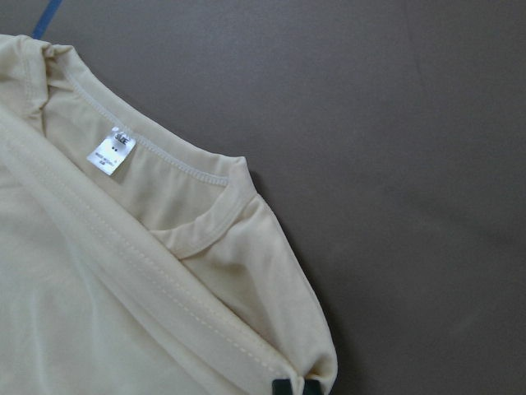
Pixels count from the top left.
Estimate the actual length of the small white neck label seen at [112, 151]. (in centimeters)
2.8 centimeters.

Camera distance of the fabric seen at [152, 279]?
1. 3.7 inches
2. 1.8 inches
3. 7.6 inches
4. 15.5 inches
3.

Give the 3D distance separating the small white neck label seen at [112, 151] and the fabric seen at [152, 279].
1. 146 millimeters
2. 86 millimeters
2.

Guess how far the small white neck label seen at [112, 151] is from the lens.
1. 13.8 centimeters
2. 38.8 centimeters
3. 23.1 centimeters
3.

